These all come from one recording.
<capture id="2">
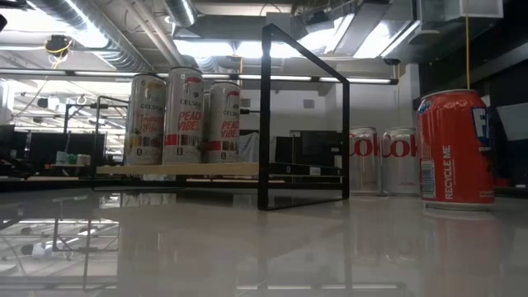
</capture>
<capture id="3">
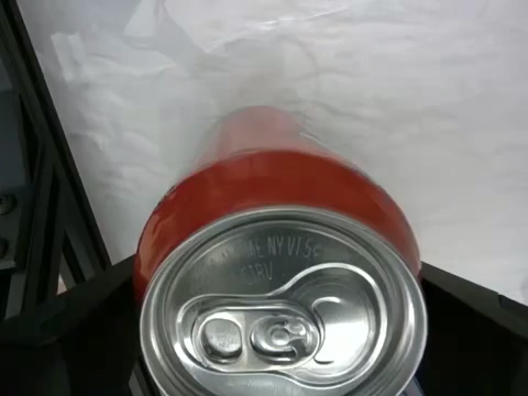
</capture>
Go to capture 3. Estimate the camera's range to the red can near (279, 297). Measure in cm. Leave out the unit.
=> 7.2
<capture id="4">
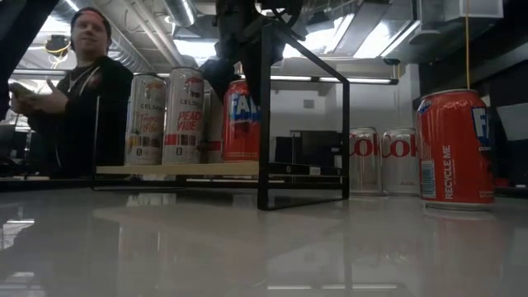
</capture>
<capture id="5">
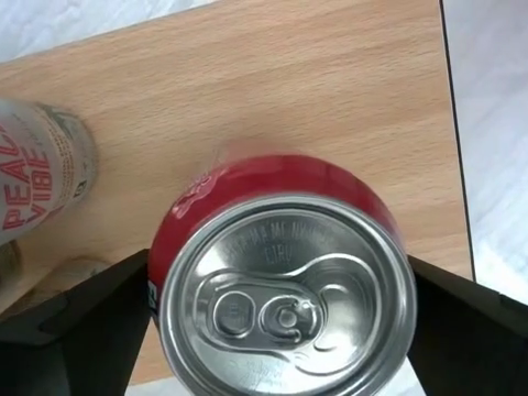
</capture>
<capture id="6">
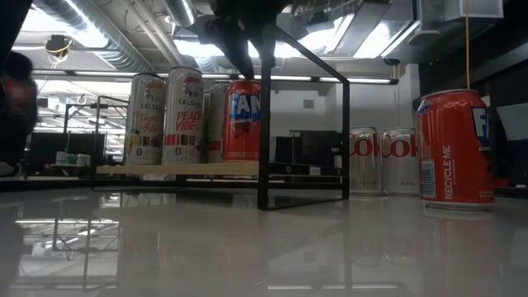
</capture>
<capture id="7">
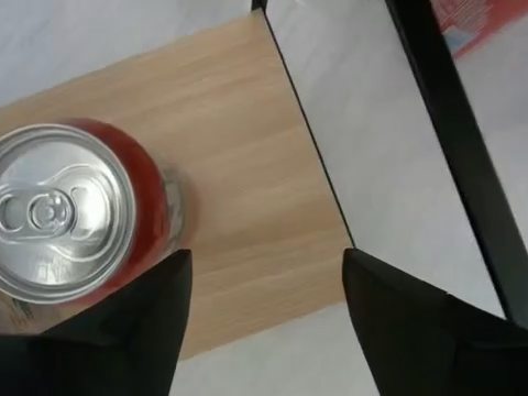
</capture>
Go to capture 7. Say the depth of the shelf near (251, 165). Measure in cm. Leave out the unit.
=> 22.1
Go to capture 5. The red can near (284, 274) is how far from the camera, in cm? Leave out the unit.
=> 8.0
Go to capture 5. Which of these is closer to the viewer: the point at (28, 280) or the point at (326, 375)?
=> point at (326, 375)
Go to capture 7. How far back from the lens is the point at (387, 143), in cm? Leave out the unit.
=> 27.8
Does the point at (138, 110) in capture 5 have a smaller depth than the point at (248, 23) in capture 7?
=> yes
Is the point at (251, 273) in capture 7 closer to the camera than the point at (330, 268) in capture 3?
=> no
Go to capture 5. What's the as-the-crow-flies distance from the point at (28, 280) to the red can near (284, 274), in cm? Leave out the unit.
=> 17.5
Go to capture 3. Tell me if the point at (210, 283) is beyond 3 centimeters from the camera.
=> yes
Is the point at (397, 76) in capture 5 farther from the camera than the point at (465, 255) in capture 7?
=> no
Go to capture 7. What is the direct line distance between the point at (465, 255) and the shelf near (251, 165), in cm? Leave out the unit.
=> 18.0
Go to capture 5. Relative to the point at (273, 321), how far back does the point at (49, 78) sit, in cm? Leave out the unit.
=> 8.3
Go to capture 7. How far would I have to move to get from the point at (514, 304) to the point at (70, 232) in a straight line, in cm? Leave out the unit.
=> 12.8
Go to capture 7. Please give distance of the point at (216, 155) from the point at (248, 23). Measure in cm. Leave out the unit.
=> 8.6
